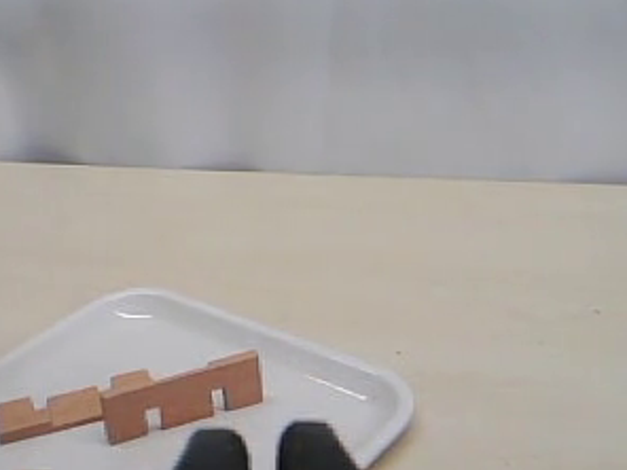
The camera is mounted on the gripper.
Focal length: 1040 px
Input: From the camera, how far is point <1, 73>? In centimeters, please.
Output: 74.2 cm
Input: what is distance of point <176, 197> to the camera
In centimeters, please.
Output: 70.6 cm
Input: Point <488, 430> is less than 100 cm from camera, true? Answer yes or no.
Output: Yes
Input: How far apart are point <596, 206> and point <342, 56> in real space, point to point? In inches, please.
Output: 7.3 in
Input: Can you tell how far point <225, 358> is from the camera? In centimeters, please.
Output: 50.8 cm
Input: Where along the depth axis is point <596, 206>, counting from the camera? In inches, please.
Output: 26.3 in
